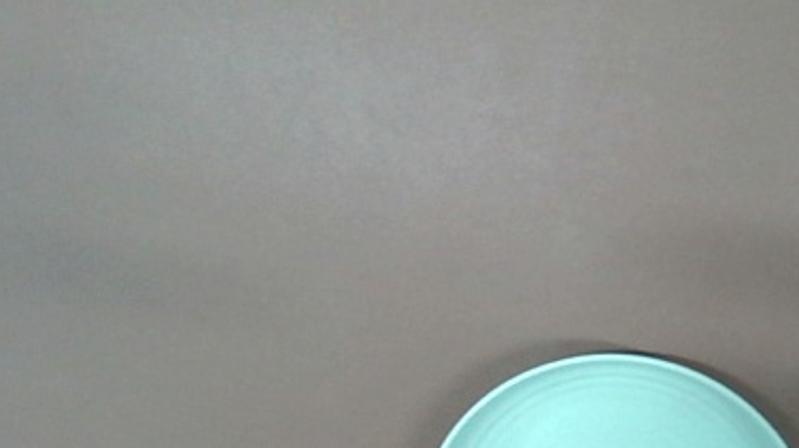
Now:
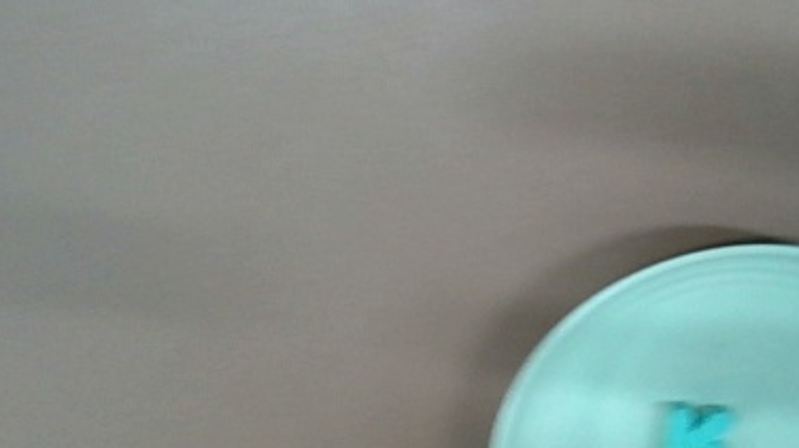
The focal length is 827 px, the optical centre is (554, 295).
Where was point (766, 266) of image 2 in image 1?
[639, 372]
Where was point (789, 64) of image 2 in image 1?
[668, 227]
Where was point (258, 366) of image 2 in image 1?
[259, 410]
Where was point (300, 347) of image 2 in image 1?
[292, 398]
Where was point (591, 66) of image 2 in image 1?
[525, 214]
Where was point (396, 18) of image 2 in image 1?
[392, 168]
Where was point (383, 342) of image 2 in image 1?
[354, 402]
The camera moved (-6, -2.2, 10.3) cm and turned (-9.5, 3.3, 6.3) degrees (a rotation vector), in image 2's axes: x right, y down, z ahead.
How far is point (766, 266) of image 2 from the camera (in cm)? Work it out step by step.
Same point in image 1: (639, 372)
Lens distortion: small
Corrected for the turn = (639, 372) rotated by (9.5, -3.3, -6.3) degrees = (591, 228)
Shift in x = 591 - 766 = -175 px
Pixels from centre = 591 - 554 = 37 px
Depth = (focal length * move right - pixels from centre * move ahead) / shift = (827 * (-6) - 37 * 10.3) / (-175) = (-4962 - 381.1) / (-175) = -5343.1 / (-175) = 30.5 cm
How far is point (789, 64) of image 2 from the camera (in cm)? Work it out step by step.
Same point in image 1: (668, 227)
Lens distortion: small
Corrected for the turn = (668, 227) rotated by (9.5, -3.3, -6.3) degrees = (606, 77)
Shift in x = 606 - 789 = -183 px
Pixels from centre = 606 - 554 = 52 px
Depth = (focal length * move right - pixels from centre * move ahead) / shift = (827 * (-6) - 52 * 10.3) / (-183) = (-4962 - 535.6) / (-183) = -5497.6 / (-183) = 30.0 cm
